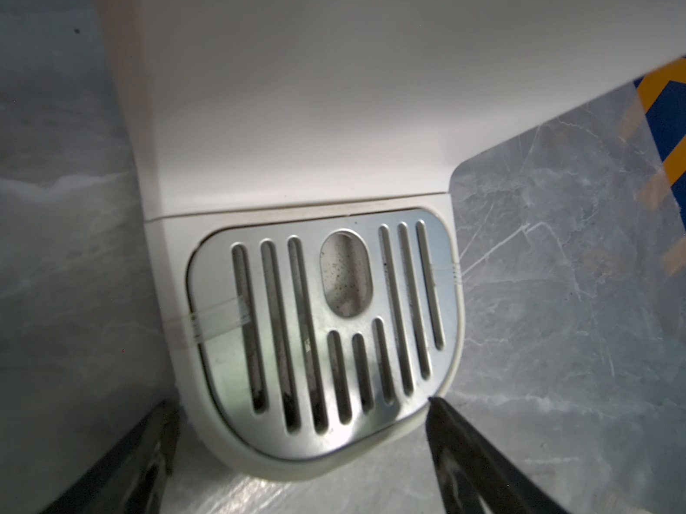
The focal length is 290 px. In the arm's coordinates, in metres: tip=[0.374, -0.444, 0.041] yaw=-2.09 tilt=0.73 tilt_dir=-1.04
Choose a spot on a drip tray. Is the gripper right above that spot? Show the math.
Drip tray: pixel (334, 357)
Going straight down, the gripper lands at: (304, 414)
Offset right in the image ≈ 0.009 m
Offset up in the image ≈ 0.017 m
Image right, in the arm's axes = (cos(yaw), sin(yaw)) = (cos(-2.09), sin(-2.09)) = (-0.496, -0.868)
Image up, in the arm's axes = (-sin(yaw), cos(yaw)) = (0.868, -0.496)
Move = offset right × image right + offset up × image up = 0.009 × (-0.496, -0.868) + 0.017 × (0.868, -0.496) = (0.010, -0.016) m
New position = tip + move = (0.374, -0.444) + (0.010, -0.016) = (0.384, -0.460) m
Length of the move = √(0.010² + (-0.016)²) = 0.019 m
Lined up (within 0.02 m)? 0.019 < 0.02, so yes
